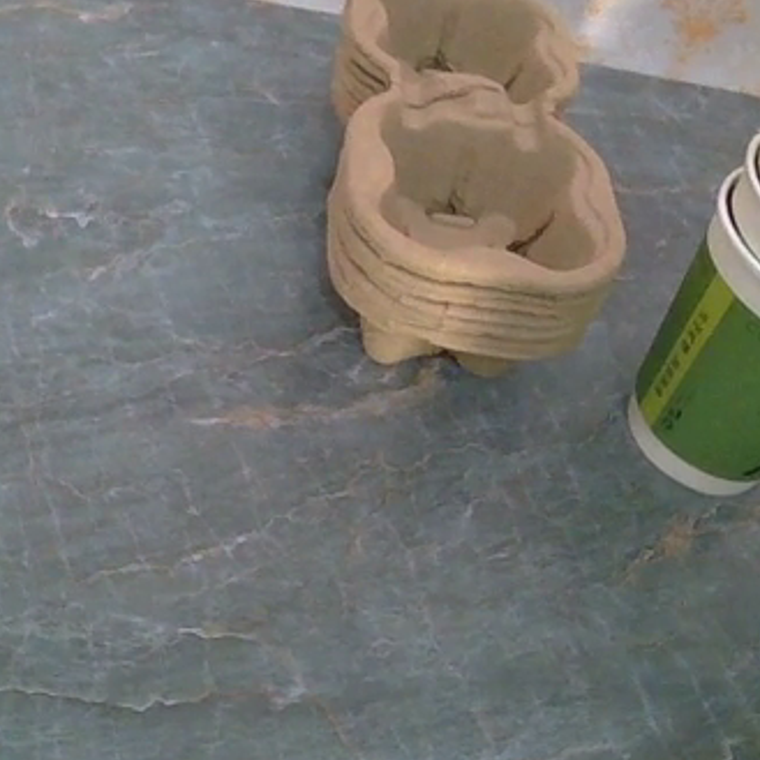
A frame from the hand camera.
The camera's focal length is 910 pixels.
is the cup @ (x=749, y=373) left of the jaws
nope
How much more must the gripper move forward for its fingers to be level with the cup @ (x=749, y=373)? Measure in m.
0.197 m forward.
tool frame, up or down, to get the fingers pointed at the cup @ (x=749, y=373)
Down.
